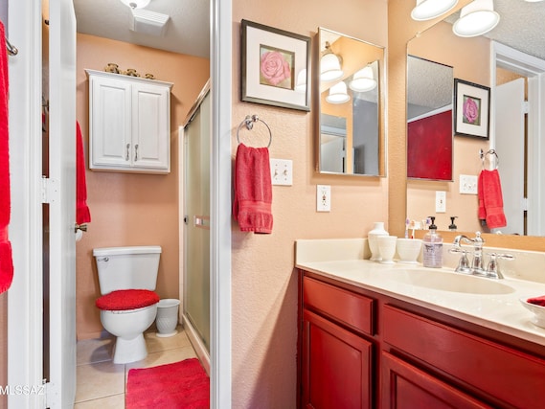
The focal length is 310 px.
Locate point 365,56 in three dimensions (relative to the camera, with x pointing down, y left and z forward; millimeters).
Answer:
(-824, -514, 1704)

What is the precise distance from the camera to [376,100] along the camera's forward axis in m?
1.73

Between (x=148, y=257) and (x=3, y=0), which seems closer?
(x=3, y=0)

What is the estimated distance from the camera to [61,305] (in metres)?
1.22

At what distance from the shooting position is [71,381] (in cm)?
152

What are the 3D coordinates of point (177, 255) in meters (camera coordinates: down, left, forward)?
(0.47, 0.89, 2.83)

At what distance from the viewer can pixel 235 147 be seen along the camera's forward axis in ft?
4.64

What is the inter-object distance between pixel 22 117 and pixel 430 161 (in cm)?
175

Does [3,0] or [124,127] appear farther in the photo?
[124,127]

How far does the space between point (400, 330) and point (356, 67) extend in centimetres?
135

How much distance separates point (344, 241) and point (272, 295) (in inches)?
18.5

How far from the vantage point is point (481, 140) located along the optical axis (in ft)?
4.42

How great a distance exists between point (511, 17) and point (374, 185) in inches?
35.4

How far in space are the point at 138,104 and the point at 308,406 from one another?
2478 millimetres

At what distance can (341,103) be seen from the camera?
1.63 metres

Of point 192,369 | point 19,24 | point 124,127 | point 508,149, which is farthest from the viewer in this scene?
point 124,127

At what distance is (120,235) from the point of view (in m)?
2.61

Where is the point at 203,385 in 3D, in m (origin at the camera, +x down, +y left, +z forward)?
(1.12, 0.43, 1.88)

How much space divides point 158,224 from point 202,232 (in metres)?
0.79

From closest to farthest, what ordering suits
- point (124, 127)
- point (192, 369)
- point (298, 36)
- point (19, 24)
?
point (19, 24)
point (298, 36)
point (192, 369)
point (124, 127)

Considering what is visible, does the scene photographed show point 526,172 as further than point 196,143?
No

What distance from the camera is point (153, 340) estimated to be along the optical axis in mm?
2511

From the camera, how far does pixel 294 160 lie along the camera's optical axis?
5.03ft
